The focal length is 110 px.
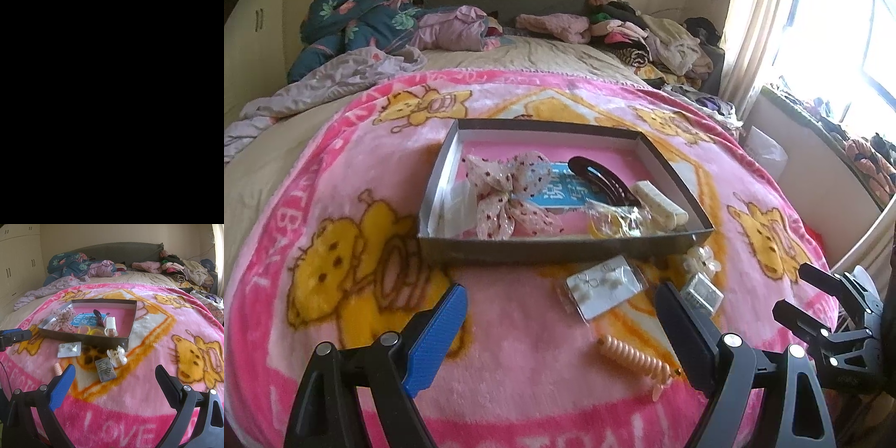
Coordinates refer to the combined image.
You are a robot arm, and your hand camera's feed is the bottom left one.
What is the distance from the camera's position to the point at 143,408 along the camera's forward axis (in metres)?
0.14

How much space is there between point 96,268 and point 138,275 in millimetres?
554

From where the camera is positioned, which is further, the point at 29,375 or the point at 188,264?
the point at 188,264

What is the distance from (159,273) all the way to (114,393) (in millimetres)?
1782

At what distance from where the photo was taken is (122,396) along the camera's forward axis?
0.552 feet

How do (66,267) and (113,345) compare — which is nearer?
(113,345)

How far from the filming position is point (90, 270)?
1.19 meters

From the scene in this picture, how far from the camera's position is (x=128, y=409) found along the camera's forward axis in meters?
0.15

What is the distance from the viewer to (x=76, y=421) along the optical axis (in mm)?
134

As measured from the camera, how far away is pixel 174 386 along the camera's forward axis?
6.8cm

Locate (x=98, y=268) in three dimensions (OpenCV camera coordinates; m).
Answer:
(-0.179, -0.875, 1.167)

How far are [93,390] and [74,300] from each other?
16.05 inches

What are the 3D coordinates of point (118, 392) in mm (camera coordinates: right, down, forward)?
(12, 105, 175)

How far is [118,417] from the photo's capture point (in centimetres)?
13.8

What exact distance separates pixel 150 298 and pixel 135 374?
420mm

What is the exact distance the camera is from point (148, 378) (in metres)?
0.19

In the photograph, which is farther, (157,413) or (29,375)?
(29,375)
